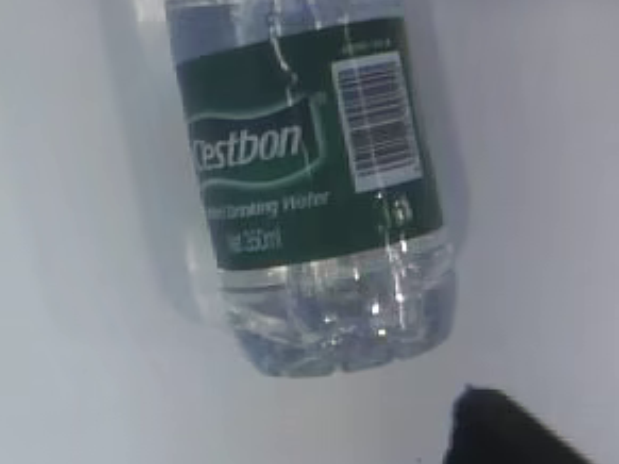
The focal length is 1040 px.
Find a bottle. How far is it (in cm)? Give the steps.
Pixel: (332, 252)
Opposite edges: (175, 63), (402, 17)
Size in the image = √((402 − 175)² + (63 − 17)²) = 232 px
Real size ≈ 5.9 cm
Distance = focal length × real size ÷ size in the image = 1040 × 5.9 ÷ 232 = 26.4 cm
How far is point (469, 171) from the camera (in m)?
0.309
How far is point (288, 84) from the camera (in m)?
0.256
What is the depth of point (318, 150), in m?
0.255
